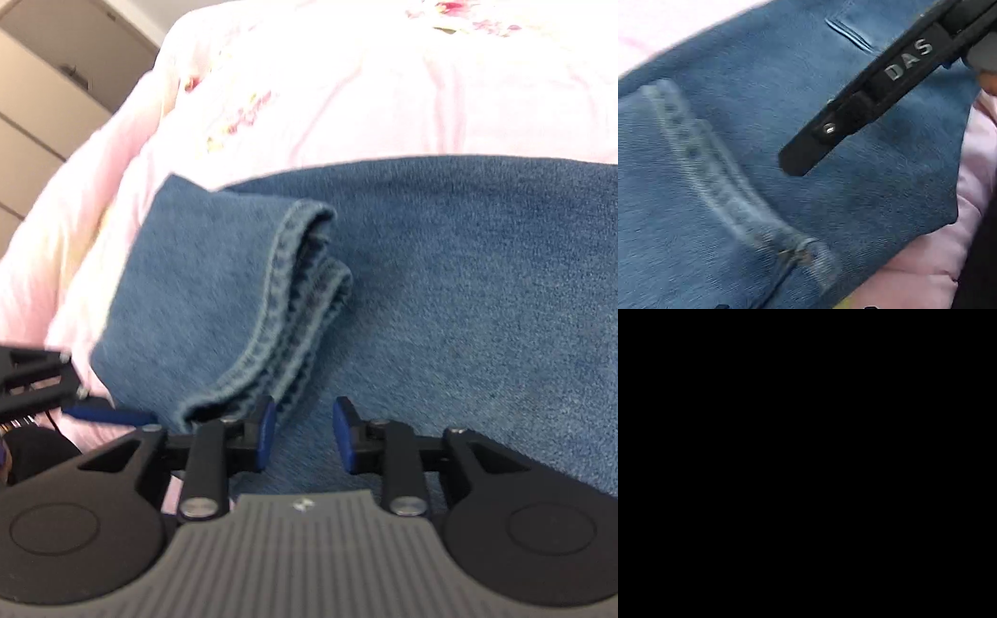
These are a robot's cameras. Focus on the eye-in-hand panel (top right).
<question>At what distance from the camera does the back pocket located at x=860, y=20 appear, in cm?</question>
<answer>38.7 cm</answer>
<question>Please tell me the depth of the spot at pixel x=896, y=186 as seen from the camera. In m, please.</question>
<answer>0.231 m</answer>
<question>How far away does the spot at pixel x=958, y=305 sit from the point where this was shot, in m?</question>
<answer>0.238 m</answer>
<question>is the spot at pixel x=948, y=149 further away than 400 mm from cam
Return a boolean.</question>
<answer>False</answer>
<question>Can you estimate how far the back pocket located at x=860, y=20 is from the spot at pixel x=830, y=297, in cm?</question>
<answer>29.7 cm</answer>
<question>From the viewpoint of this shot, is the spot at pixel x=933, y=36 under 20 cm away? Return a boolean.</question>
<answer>True</answer>
